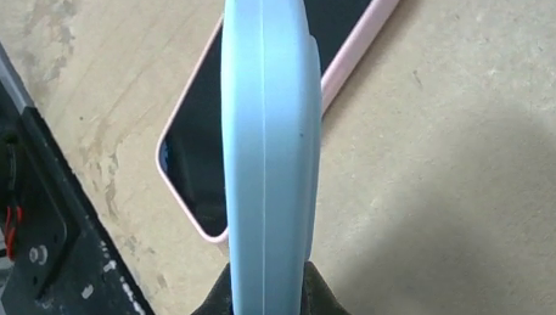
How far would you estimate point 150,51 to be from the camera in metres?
0.315

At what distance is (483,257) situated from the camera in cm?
17.5

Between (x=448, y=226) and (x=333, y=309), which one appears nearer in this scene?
(x=333, y=309)

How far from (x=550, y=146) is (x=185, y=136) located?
16.6cm

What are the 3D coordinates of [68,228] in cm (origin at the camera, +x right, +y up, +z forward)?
(-13.5, -4.6, 33.7)

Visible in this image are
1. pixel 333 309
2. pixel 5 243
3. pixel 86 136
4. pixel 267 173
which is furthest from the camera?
pixel 5 243

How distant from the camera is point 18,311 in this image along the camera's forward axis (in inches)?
15.01

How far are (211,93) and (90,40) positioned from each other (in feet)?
0.486

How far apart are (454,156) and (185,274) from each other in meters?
0.154

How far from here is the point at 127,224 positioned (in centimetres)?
31.4

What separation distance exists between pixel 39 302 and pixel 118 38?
189 mm

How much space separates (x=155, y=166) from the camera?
0.986ft

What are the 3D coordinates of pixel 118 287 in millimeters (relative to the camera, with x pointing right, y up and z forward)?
(-94, -77, 306)

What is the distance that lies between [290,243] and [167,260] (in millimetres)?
219

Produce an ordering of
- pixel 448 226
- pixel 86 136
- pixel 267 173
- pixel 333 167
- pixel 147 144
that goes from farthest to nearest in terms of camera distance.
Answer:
pixel 86 136
pixel 147 144
pixel 333 167
pixel 448 226
pixel 267 173

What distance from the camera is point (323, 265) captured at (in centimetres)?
21.8

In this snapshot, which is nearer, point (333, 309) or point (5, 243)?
point (333, 309)

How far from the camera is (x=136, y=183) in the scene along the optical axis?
311 millimetres

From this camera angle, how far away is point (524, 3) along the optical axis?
17.8cm

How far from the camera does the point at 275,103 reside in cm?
7.1

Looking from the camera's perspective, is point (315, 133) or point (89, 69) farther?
point (89, 69)

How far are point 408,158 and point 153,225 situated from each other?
0.159 meters

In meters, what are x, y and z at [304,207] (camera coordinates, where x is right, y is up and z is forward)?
(0.004, -0.007, 0.078)
